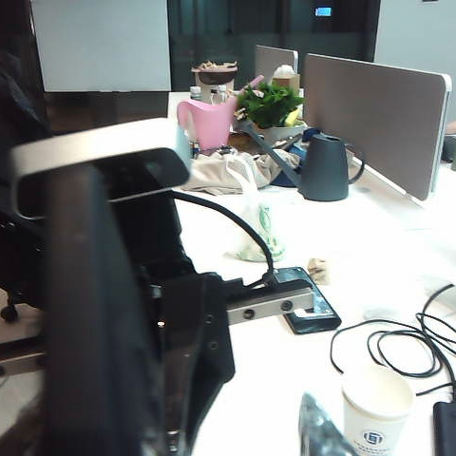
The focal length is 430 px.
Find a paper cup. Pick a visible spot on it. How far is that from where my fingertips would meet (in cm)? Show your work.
Where the fingertips would meet: at (183, 394), depth ≈ 9.6 cm
Paper cup: at (374, 408), depth ≈ 43.8 cm
Ahead = object depth − fingertip depth = 43.8 − 9.6 = 34.2 cm
Right of the fingertips ≈ 16.1 cm
Down from the fingertips ≈ 14.7 cm
Total distance = √(ahead² + right² + down²) = √(34.2² + 16.1² + 14.7²) = 40.6 cm
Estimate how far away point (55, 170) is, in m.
0.168
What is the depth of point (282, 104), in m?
1.541
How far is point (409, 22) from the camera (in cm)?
356.1
